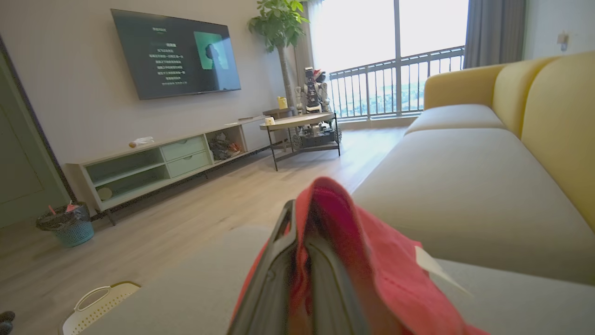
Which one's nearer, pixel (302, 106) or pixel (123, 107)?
pixel (123, 107)

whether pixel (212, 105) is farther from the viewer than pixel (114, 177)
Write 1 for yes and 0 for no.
1

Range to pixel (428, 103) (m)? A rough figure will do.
2.5

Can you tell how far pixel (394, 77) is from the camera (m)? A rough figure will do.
3.6

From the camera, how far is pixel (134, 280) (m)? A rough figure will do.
1.1

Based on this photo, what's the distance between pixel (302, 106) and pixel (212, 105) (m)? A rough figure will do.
1.1

